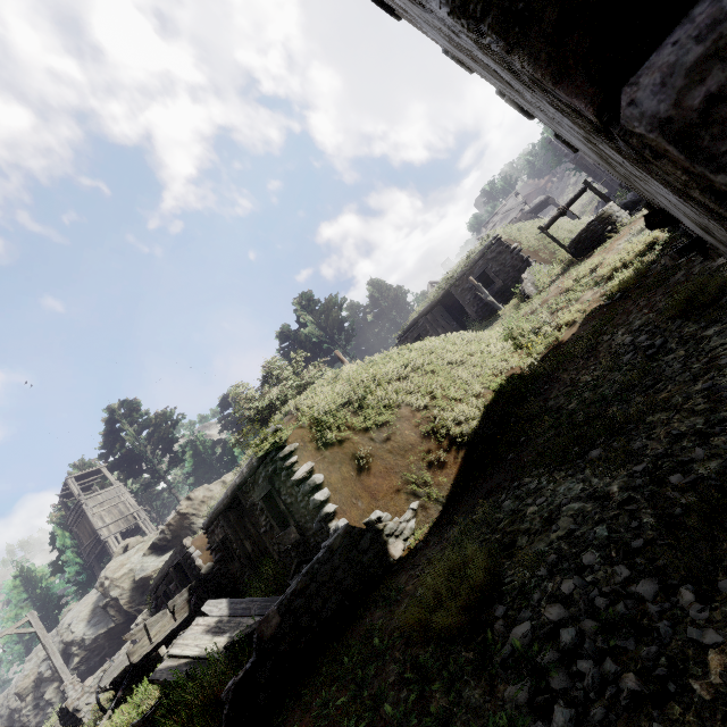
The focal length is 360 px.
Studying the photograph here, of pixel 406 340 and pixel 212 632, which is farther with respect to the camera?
pixel 406 340

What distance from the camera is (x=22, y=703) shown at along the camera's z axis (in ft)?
70.9

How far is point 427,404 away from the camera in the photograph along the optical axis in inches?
305

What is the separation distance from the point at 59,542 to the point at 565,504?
4544cm

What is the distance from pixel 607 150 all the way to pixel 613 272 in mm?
9226

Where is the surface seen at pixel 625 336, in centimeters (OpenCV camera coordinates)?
(468, -48, 650)

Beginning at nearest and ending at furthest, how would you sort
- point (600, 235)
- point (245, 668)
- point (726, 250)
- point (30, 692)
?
point (726, 250), point (245, 668), point (600, 235), point (30, 692)

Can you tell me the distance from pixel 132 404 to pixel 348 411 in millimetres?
39141

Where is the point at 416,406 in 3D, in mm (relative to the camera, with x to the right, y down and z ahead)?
(1134, 915, 7805)

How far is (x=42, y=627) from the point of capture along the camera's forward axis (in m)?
16.9

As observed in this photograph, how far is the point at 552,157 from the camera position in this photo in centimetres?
4906

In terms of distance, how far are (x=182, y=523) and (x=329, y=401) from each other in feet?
64.6

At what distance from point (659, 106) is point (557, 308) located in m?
11.1

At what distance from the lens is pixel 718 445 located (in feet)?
10.0

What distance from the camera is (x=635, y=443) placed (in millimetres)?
3938

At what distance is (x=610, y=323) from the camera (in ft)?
24.1

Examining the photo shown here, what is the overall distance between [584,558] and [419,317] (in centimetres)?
1880

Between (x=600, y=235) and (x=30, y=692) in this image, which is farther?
(x=30, y=692)

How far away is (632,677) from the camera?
193 cm

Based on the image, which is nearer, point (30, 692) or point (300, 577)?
point (300, 577)

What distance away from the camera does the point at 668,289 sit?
21.8 ft

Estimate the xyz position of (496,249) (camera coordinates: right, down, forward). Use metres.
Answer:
(6.24, -5.33, 16.98)

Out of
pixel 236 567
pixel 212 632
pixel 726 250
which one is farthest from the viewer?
pixel 236 567
